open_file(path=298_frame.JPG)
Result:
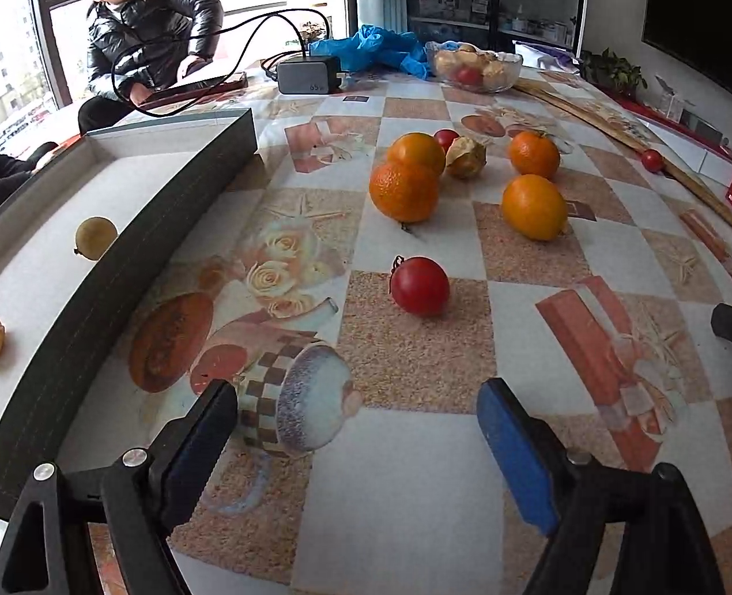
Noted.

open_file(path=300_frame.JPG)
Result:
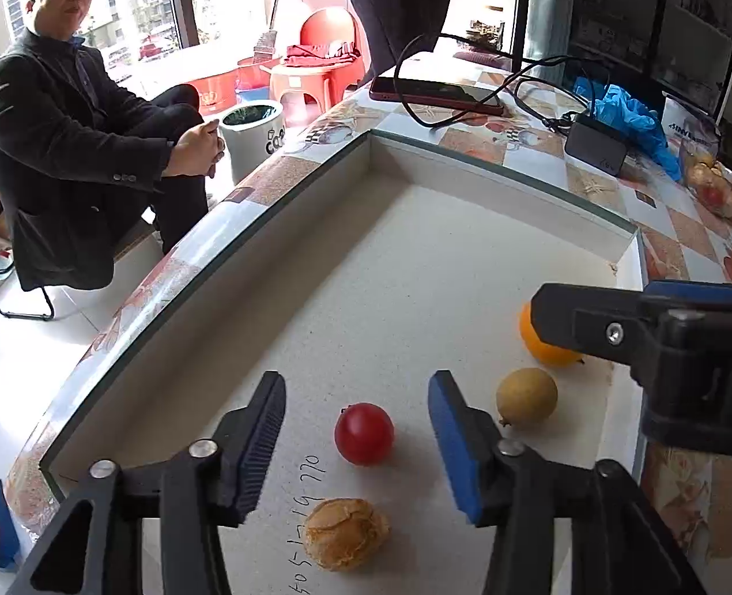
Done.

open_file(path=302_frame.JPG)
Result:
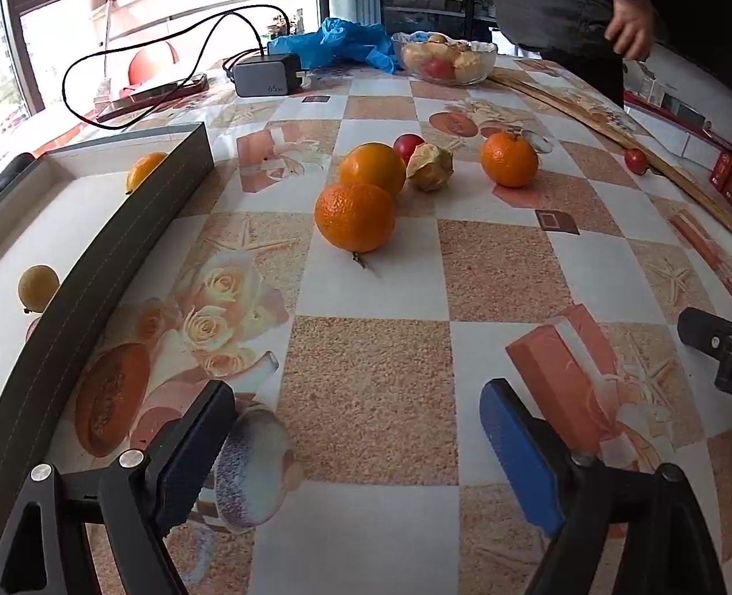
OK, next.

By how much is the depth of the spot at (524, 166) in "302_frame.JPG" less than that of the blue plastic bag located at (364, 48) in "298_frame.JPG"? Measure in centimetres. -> 18.7
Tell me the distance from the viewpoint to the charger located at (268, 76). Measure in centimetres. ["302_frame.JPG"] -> 29.8
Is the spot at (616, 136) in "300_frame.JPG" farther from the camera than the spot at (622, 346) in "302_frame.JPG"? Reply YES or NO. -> YES.
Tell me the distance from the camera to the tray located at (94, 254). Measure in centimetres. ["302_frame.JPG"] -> 12.3
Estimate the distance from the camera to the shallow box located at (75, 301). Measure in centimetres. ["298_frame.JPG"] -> 10.5
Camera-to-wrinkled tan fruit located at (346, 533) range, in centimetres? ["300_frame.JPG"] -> 9.5
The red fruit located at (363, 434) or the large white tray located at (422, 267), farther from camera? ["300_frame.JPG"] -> large white tray
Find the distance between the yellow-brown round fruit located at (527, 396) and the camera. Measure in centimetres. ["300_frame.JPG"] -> 12.5
